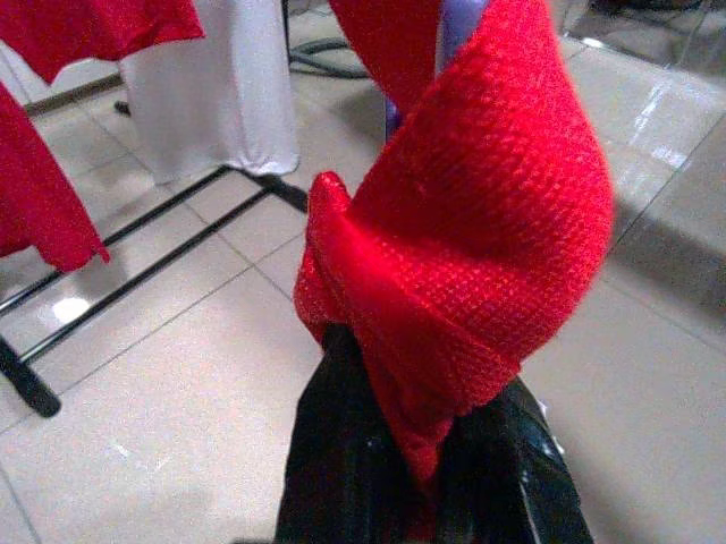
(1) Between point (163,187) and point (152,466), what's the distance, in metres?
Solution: It's about 0.607 metres.
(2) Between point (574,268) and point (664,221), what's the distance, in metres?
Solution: It's about 1.266 metres.
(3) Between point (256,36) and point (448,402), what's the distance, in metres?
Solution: It's about 0.920 metres.
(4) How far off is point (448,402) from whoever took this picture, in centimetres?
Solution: The depth is 5.6 centimetres.
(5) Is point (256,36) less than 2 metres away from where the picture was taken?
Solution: yes
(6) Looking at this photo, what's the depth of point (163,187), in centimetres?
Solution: It's about 104.1 centimetres away.
